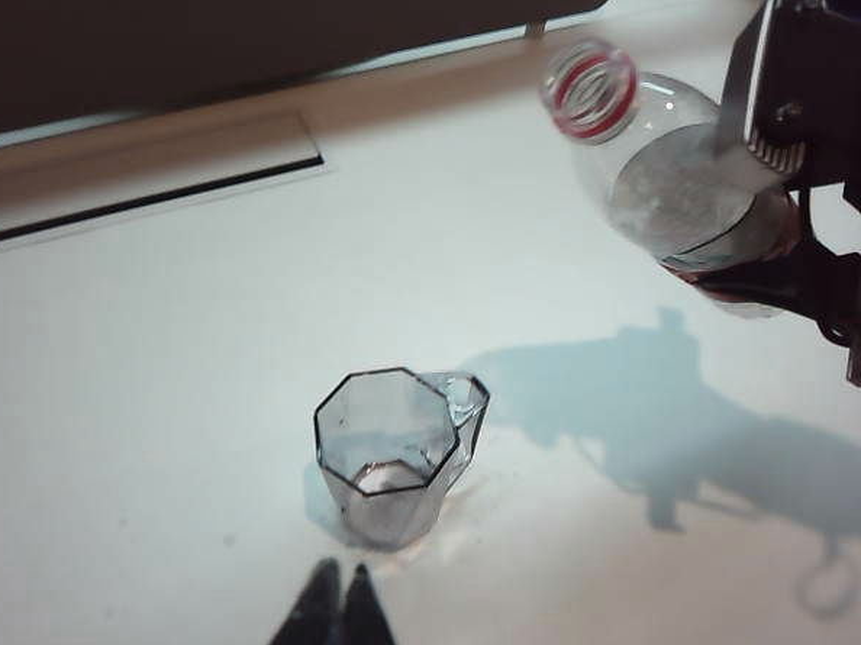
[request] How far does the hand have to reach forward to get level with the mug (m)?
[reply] Still 0.28 meters.
